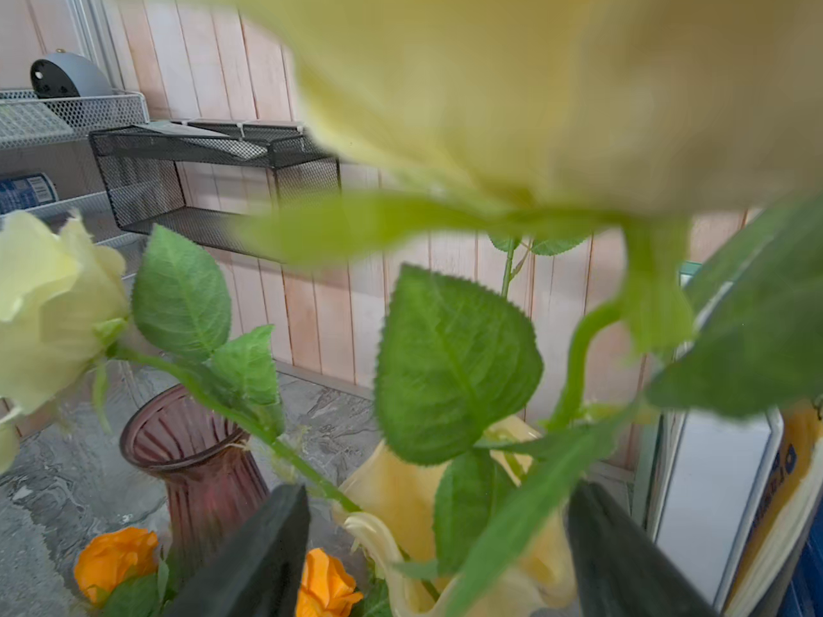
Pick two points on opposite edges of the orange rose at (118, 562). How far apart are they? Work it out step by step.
Actual size ≈ 5.1 cm
Edges: (101, 535), (129, 578)
Apparent size = √((129 - 101)² + (578 - 535)²) = 51 px
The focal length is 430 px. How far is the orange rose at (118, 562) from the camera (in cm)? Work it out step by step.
Depth = focal length · actual size / apparent size = 430 · 5.1 / 51 = 43.0 cm
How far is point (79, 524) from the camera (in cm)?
50.2
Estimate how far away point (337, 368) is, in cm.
75.2
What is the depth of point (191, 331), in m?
0.188
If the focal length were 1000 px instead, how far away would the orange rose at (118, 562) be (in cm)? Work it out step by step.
Depth = focal length · actual size / apparent size = 1000 · 5.1 / 51 = 100.0 cm
